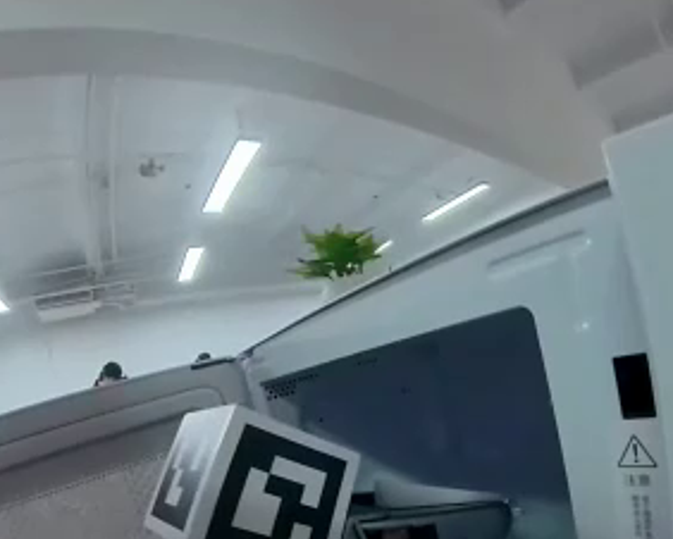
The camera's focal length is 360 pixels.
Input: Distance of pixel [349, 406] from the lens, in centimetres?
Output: Approximately 40.1 cm.
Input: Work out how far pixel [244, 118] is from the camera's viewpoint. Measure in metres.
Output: Approximately 3.702 m.
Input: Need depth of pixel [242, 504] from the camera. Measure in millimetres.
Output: Approximately 133 mm.
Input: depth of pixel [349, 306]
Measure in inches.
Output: Approximately 8.3 in.
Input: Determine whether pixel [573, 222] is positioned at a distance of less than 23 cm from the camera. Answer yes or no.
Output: Yes.
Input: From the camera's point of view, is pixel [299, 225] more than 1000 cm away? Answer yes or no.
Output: No.
